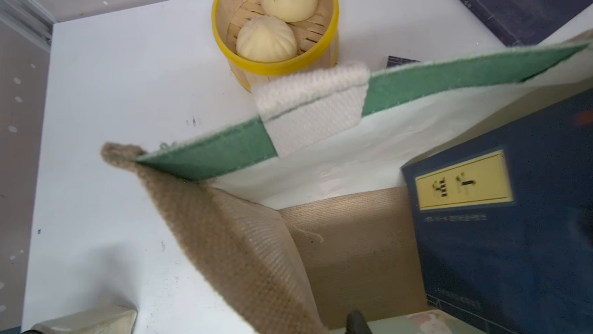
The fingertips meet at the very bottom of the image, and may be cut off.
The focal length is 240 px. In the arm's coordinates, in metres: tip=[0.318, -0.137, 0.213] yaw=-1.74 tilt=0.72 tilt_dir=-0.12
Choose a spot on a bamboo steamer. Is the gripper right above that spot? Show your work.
Bamboo steamer: at (281, 68)
Spot straight below the gripper: (321, 275)
Gap right in the picture ≈ -0.044 m
Gap up in the picture ≈ 0.225 m
Picture right, in the arm's axes = (cos(yaw), sin(yaw)) = (cos(-1.74), sin(-1.74)) = (-0.168, -0.986)
Picture up, in the arm's axes = (-sin(yaw), cos(yaw)) = (0.986, -0.168)
Move = gap right · picture right + gap up · picture up = -0.044 · (-0.168, -0.986) + 0.225 · (0.986, -0.168) = (0.229, 0.006) m
New position = tip + move = (0.318, -0.137) + (0.229, 0.006) = (0.547, -0.131) m
Distance to move = √(0.229² + 0.006²) = 0.229 m
Lined up (within 0.02 m)? 0.229 ≥ 0.02, so no
